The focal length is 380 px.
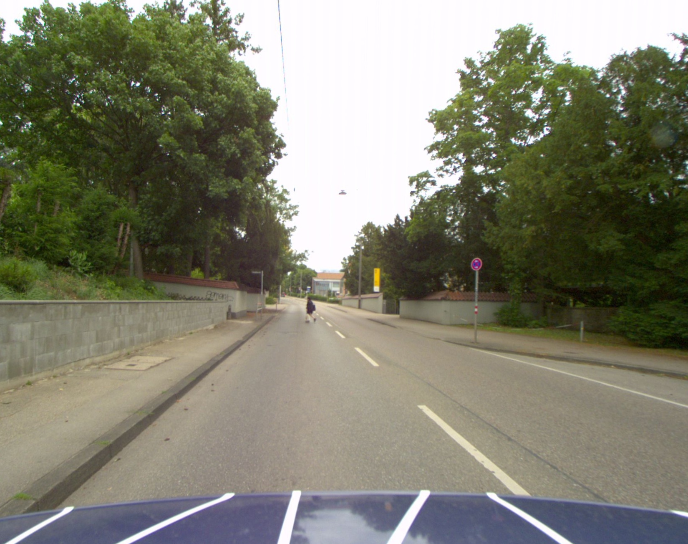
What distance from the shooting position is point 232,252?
88.1 ft

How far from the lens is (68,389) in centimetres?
532

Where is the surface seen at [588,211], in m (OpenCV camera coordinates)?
(9.49, -2.31, 16.66)

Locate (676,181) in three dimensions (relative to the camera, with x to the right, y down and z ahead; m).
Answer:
(10.94, -2.92, 14.57)

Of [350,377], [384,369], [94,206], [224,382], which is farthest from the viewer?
[94,206]

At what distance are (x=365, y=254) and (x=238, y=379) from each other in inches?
2243

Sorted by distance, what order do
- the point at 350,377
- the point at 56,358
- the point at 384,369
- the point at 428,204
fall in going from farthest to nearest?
the point at 428,204, the point at 384,369, the point at 350,377, the point at 56,358

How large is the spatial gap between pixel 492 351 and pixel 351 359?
523cm

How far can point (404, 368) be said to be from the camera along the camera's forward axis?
863 cm

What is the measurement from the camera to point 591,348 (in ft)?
45.5

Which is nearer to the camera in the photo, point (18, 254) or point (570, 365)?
point (18, 254)

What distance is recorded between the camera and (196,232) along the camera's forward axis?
1818cm

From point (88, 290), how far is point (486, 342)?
45.2ft

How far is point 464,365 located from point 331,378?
365cm

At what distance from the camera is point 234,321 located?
70.4 feet

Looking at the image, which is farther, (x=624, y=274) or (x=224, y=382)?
(x=624, y=274)

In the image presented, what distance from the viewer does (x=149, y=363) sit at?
7.92m

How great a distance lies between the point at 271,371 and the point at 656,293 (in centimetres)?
1283

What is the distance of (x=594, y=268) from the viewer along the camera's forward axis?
15.8 meters

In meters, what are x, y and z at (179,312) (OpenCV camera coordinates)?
(-5.50, 1.32, 11.90)

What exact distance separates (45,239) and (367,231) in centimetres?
5470

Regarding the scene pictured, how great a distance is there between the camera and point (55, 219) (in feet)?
29.8

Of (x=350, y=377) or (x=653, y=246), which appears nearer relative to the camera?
(x=350, y=377)
